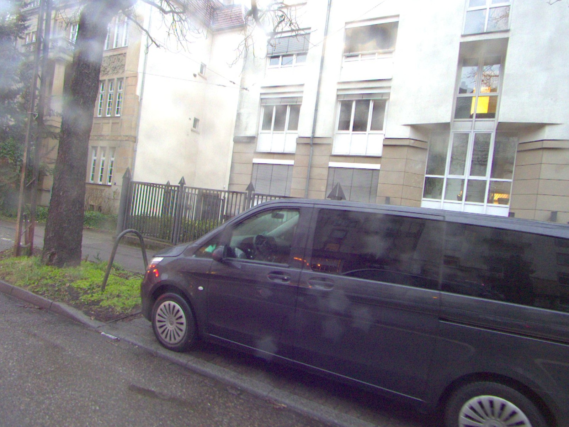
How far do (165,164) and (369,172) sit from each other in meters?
14.3

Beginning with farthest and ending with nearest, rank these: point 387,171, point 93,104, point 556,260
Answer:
1. point 387,171
2. point 93,104
3. point 556,260

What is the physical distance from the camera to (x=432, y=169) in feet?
47.5

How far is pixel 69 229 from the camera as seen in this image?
250 inches

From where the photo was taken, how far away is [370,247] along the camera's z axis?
3035 mm

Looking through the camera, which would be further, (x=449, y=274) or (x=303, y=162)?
(x=303, y=162)

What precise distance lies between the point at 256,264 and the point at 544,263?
237cm

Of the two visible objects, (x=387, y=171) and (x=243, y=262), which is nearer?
(x=243, y=262)

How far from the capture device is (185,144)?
24356 mm

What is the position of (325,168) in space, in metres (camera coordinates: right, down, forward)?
(1.71, -1.83, 14.89)

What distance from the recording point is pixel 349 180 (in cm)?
1442

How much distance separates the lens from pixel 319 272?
3214 millimetres

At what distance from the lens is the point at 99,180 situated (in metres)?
21.6

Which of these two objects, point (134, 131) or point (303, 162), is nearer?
point (303, 162)

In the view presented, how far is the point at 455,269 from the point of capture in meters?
2.74

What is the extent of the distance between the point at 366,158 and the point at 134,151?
13.9m

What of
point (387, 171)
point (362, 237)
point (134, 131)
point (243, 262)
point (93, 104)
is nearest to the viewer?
point (362, 237)

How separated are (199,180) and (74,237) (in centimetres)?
1939

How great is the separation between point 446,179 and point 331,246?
461 inches

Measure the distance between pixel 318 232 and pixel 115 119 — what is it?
21313mm

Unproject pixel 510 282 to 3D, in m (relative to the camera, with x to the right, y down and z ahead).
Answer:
(1.66, 0.49, 2.60)

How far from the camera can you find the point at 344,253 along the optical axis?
124 inches

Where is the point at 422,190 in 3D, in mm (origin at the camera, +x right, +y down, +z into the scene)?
(5282, -851, 13576)
